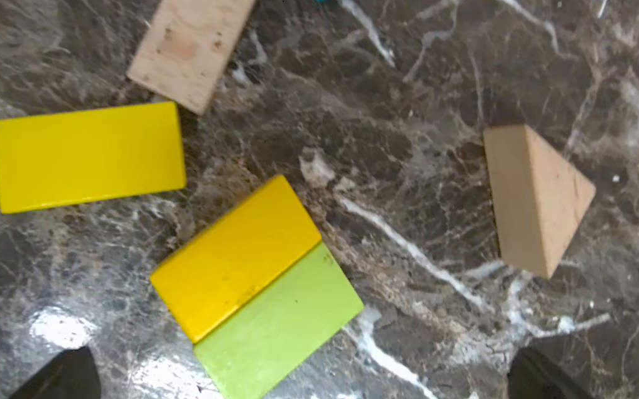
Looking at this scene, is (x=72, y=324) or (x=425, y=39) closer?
(x=72, y=324)

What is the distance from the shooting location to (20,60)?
0.475 feet

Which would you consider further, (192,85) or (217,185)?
(217,185)

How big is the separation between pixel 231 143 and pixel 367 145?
0.058 meters

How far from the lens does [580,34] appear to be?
20.2cm

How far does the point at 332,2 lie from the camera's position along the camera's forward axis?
17.1 centimetres

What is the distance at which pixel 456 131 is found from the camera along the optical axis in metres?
0.191

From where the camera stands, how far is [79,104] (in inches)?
5.96

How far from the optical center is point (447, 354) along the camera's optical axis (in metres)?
0.199

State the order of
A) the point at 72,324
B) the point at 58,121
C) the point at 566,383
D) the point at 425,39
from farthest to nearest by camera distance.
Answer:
the point at 425,39, the point at 72,324, the point at 58,121, the point at 566,383

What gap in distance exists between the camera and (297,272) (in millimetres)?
164

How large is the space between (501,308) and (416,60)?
112 millimetres

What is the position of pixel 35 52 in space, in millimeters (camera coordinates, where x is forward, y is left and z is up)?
(146, 107, 52)

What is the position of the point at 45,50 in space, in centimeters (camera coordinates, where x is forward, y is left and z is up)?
(14.7, 10.4, 5.3)

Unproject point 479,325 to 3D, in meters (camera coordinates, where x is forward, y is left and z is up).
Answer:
(0.202, -0.071, -0.051)

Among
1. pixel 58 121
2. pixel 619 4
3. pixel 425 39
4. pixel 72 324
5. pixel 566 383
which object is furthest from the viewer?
pixel 619 4

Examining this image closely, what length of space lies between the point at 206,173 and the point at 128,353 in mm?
70

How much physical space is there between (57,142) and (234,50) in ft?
0.237

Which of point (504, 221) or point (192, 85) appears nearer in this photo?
point (192, 85)

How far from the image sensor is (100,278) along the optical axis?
0.161 m

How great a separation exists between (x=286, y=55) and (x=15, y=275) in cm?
12.9

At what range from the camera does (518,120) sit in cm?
19.8

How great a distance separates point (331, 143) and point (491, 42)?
0.089 m
